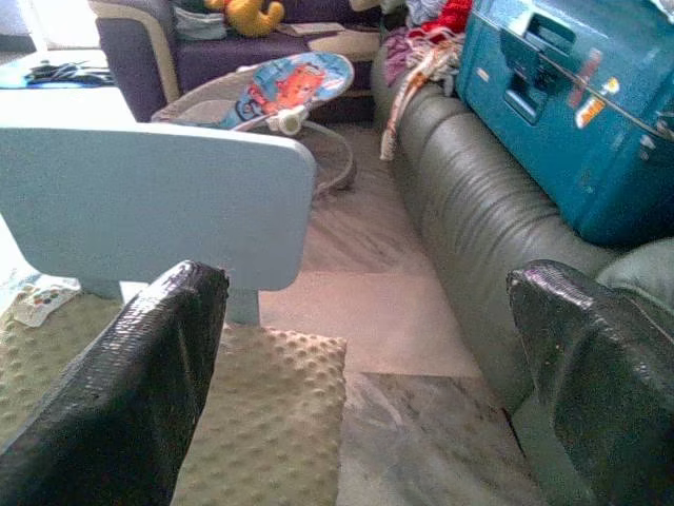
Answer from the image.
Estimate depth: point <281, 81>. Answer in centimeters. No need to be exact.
Close to 153 cm.
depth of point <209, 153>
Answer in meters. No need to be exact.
It's roughly 0.46 m from the lens.
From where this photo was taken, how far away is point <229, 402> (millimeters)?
Close to 481 mm.
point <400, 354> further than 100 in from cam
no
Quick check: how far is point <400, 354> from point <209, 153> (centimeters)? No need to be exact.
74 cm
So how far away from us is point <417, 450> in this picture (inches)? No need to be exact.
About 34 in.
